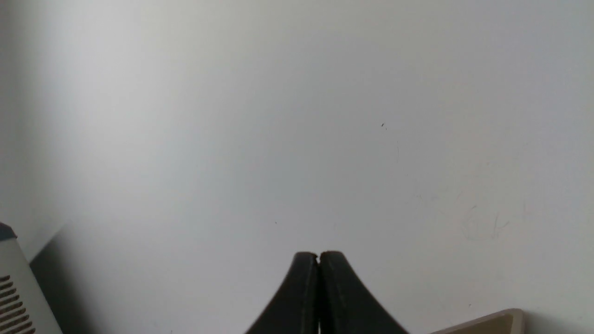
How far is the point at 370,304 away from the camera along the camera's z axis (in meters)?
0.085

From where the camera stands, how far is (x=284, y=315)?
81 mm

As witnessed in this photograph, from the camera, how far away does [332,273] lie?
0.099 metres
